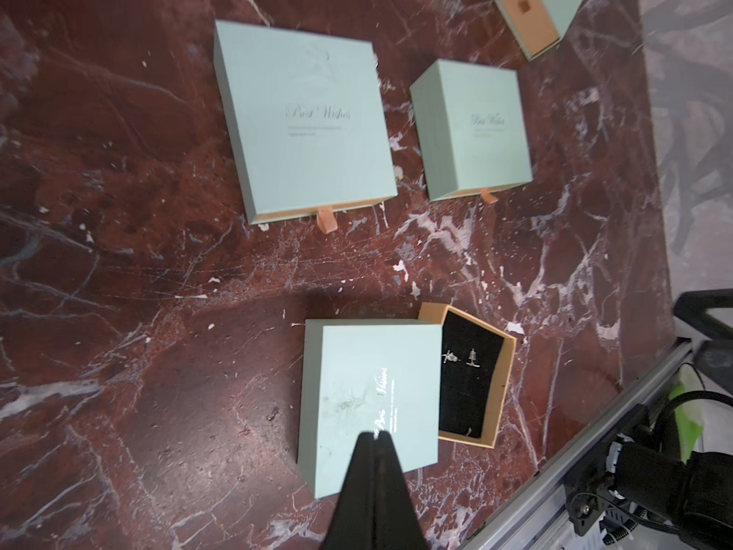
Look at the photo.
distance from camera to the point at [559, 264]:
35 cm
the point at [253, 96] depth from viewpoint:
16 cm
straight-line distance the point at [157, 486] to the point at [336, 330]:
12 cm
measured depth of the point at [670, 516]:
32 cm
direct distance the point at [460, 87]–the point at [253, 96]:
16 cm
spatial distance the point at [225, 526] to the point at [670, 516]:
44 cm
